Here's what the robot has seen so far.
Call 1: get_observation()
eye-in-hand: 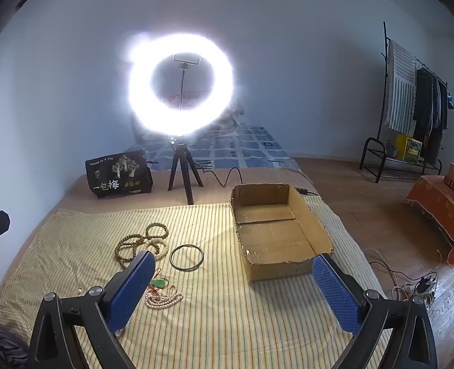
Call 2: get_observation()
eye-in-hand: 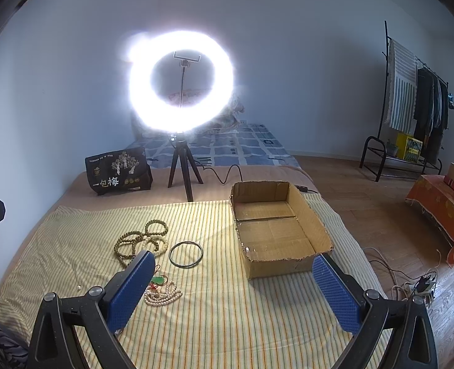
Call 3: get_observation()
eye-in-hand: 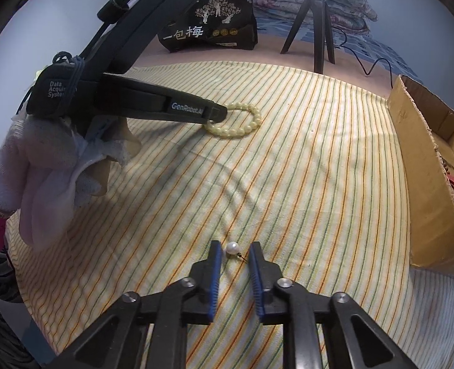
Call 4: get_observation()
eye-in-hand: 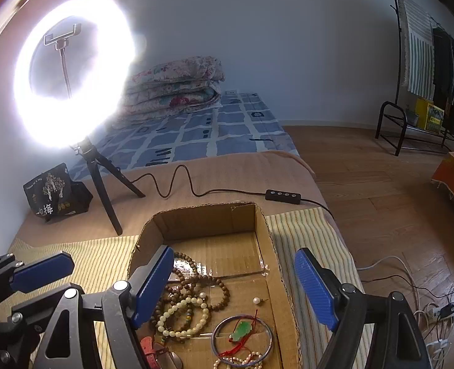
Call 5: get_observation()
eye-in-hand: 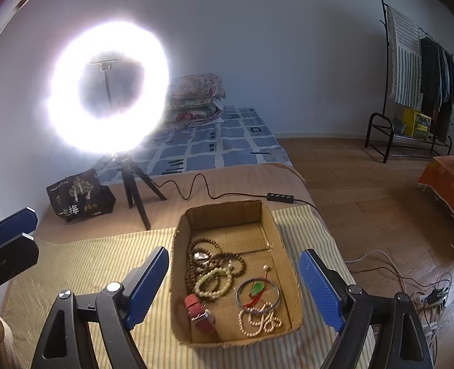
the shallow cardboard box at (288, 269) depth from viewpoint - 260 millimeters
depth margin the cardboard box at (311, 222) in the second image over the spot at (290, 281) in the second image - 90 millimeters
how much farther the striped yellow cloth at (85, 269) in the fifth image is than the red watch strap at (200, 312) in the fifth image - 122 millimeters
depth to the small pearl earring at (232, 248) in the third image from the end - 120 millimeters
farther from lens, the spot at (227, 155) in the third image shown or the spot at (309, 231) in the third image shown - the spot at (227, 155) in the third image shown
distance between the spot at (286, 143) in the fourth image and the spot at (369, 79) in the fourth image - 1561 millimeters
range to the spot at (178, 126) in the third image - 195 millimeters
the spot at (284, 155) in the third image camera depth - 160 millimeters
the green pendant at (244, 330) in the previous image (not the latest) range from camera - 177 millimeters
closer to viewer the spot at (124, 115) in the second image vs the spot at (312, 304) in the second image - the spot at (312, 304) in the second image
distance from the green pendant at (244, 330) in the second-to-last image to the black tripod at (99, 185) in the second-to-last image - 352 millimeters
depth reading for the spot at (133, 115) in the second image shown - 1210 millimeters
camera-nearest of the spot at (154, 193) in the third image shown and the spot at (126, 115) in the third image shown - the spot at (126, 115) in the third image shown
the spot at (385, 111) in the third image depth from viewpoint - 195 millimeters
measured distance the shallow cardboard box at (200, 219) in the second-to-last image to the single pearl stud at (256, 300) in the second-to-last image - 144 millimeters
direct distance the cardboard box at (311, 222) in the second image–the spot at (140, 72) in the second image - 554 millimeters
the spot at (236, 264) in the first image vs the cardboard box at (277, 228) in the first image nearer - the spot at (236, 264) in the first image
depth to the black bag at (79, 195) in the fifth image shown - 453 millimeters
